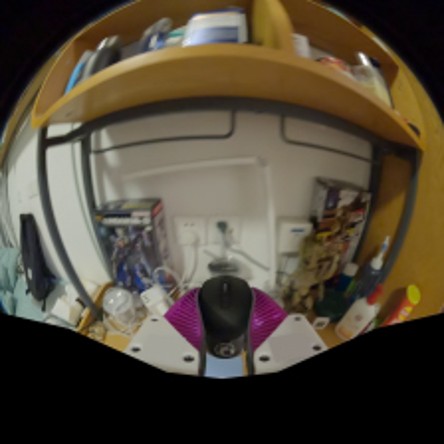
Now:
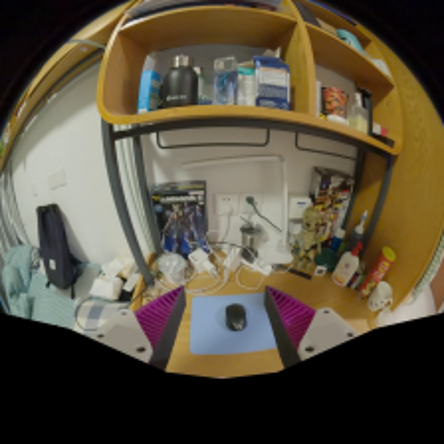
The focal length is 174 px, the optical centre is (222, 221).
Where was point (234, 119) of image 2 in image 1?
[179, 101]
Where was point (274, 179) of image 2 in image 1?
[257, 196]
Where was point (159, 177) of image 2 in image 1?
[110, 193]
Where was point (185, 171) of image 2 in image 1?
[136, 185]
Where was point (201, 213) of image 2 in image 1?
[150, 241]
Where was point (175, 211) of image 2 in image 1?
[120, 236]
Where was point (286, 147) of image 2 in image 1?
[273, 149]
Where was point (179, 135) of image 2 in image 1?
[129, 139]
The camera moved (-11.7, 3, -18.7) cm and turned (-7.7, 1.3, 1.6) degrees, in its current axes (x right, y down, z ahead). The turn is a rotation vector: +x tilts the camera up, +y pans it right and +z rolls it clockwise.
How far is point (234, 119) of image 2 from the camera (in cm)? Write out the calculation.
Match in image 1: (179, 101)
Lens distortion: too large to triangulate
Depth ≈ 39.3 cm
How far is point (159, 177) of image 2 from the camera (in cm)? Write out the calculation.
Match in image 1: (110, 193)
Lens distortion: too large to triangulate
Depth ≈ 60.2 cm
